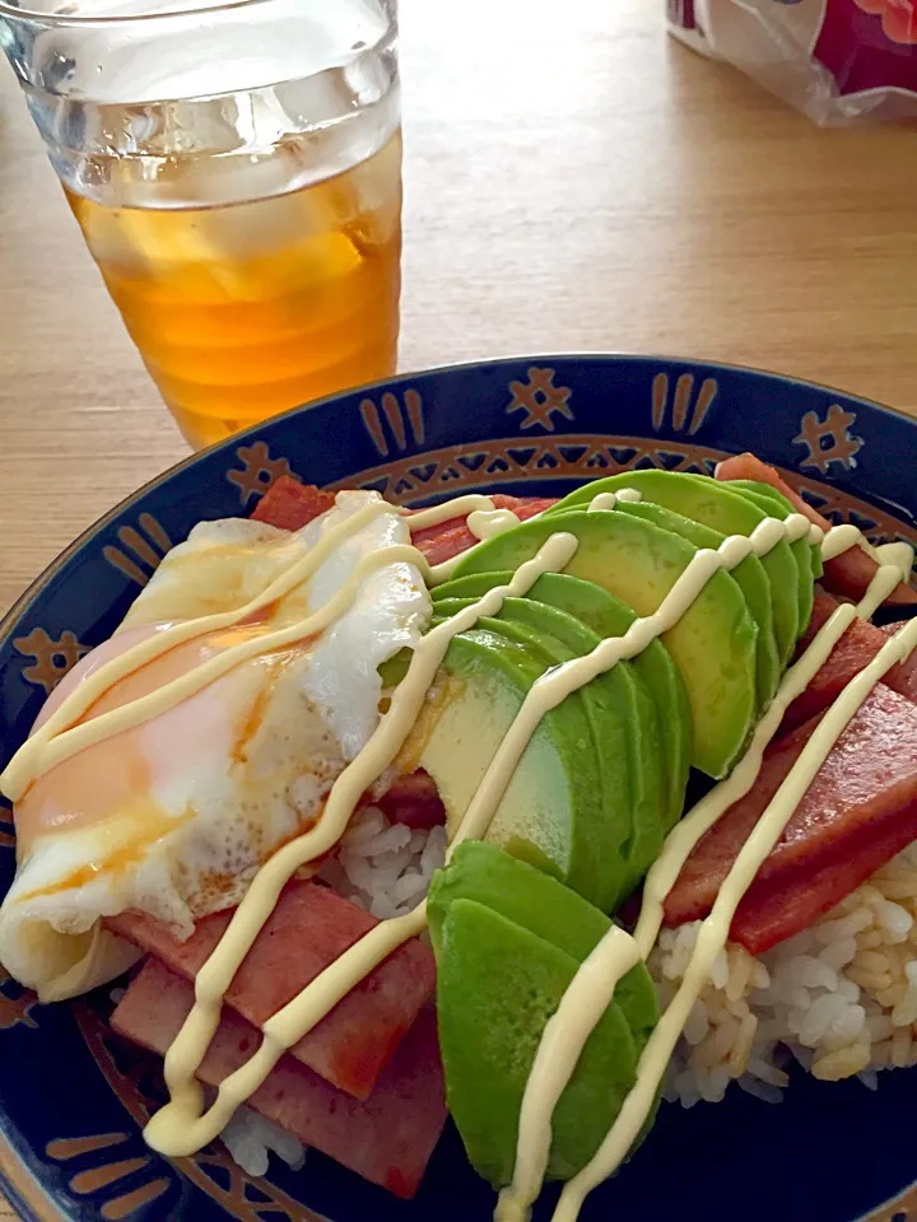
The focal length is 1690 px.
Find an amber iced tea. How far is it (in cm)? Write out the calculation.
Location: (259, 292)
Edges: (124, 320), (399, 261)
Span in pixels = √((399 - 124)² + (320 - 261)²) = 281 px
Real span ≈ 6.7 cm
Distance from the camera = focal length × real span / span in pixels = 1690 × 6.7 / 281 = 40.3 cm
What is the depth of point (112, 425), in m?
0.47
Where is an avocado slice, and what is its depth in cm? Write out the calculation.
Location: (643, 589)
Edges: (552, 513), (753, 702)
Span in pixels = √((753 - 552)² + (702 - 513)²) = 276 px
Real span ≈ 5.4 cm
Distance from the camera = focal length × real span / span in pixels = 1690 × 5.4 / 276 = 33.1 cm
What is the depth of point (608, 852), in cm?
31.2
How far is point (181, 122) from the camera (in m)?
0.38
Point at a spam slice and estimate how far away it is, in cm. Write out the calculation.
Location: (307, 1096)
Edges: (121, 1002), (437, 1139)
Span in pixels = √((437 - 121)² + (1139 - 1002)²) = 344 px
Real span ≈ 6.4 cm
Distance from the camera = focal length × real span / span in pixels = 1690 × 6.4 / 344 = 31.4 cm
